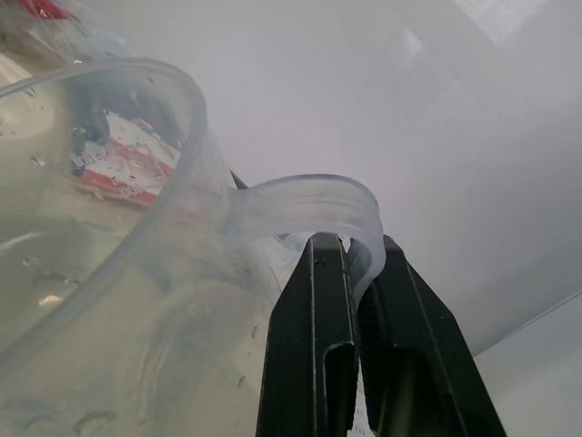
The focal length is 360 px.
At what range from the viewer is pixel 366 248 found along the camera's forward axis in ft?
0.248

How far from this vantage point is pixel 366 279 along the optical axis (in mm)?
74

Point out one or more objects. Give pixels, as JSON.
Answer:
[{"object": "clear plastic cup", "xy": [100, 272]}]

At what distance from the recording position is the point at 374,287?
0.071 metres

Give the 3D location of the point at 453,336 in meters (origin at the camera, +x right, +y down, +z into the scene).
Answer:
(0.030, 0.022, 0.065)

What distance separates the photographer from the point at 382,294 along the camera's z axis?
0.223 ft

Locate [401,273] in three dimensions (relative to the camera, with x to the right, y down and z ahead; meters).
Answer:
(0.023, 0.011, 0.072)

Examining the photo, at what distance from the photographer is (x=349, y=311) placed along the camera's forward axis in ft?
0.214

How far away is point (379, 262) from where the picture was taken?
0.074 metres

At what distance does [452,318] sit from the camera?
68 mm

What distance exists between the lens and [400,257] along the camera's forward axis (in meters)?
0.077
